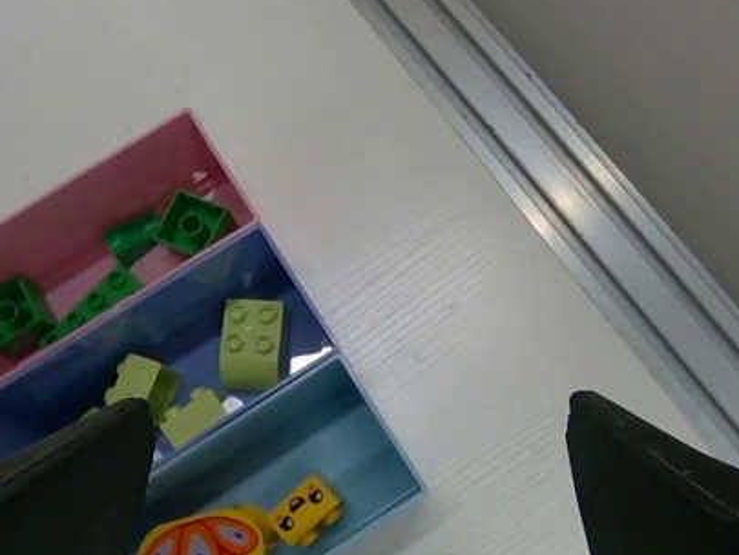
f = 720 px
The nearer to the camera, of the trays located at (343, 459) and the surface at (104, 499), is the surface at (104, 499).
The scene depth at the surface at (641, 150) is 42.3 cm.
Relative to the camera, the metal rail located at (579, 219) sits at a depth of 42.7 cm.
The distance from the camera to the surface at (705, 132) is 36.9 cm.
